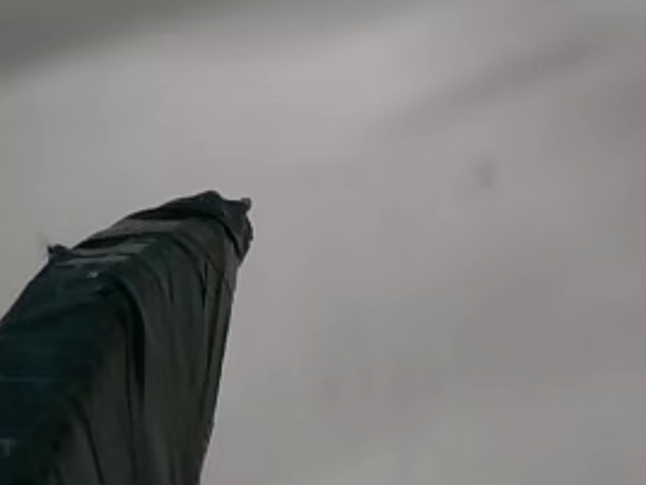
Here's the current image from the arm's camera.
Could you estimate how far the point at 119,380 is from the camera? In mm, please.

74 millimeters from the camera.

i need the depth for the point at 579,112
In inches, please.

Close to 12 inches.

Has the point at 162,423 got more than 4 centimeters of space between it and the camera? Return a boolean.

True

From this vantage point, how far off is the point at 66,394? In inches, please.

Around 3 inches.

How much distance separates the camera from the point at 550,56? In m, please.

It's roughly 0.32 meters from the lens.

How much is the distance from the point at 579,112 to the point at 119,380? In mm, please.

approx 259 millimeters

